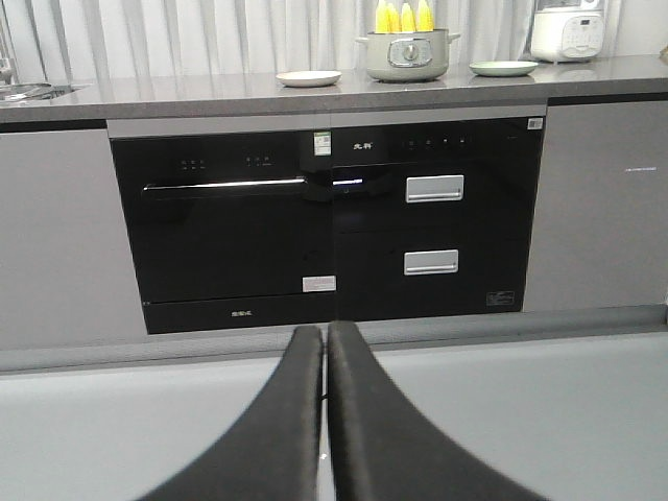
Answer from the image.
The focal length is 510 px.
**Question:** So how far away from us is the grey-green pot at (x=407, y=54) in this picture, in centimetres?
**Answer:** 141.1 centimetres.

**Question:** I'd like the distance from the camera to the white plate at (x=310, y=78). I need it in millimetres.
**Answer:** 1446 millimetres.

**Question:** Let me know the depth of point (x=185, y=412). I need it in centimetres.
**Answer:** 142.3 centimetres.

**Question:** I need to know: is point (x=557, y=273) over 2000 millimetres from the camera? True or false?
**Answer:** False.

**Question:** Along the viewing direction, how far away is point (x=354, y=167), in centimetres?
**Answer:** 143.0 centimetres.

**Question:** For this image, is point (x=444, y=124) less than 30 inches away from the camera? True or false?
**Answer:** False.

